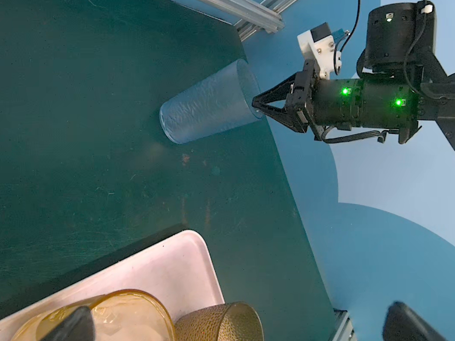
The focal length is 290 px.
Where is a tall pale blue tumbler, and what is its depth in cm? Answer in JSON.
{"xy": [212, 107], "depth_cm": 39.2}
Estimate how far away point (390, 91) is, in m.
0.312
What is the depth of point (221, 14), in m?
0.649
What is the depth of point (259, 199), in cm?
57.1
